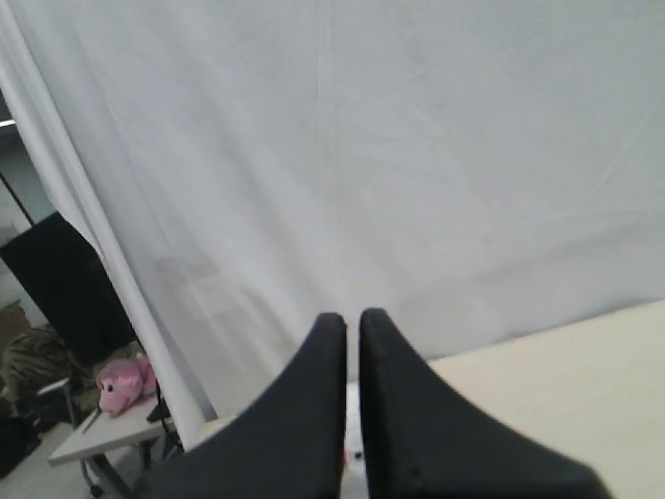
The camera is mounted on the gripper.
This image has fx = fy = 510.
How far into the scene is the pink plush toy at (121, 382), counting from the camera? Around 163 cm
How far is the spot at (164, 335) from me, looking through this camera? Around 110 cm
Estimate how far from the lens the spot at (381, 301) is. Around 89 cm
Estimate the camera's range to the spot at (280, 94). Around 80 cm
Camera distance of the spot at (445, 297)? Around 86 cm
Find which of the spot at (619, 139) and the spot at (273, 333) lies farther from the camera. The spot at (273, 333)
